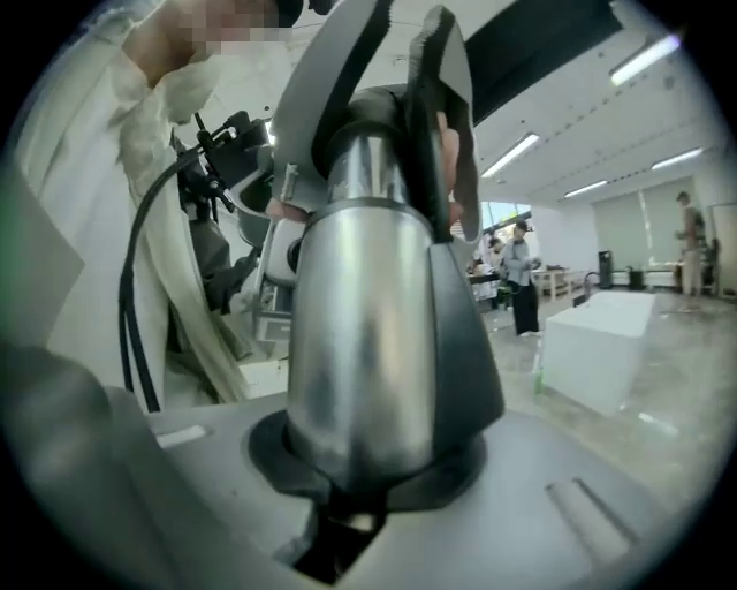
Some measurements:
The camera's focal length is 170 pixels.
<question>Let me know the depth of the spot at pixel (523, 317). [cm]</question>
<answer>The camera is 193.3 centimeters from the spot at pixel (523, 317).</answer>
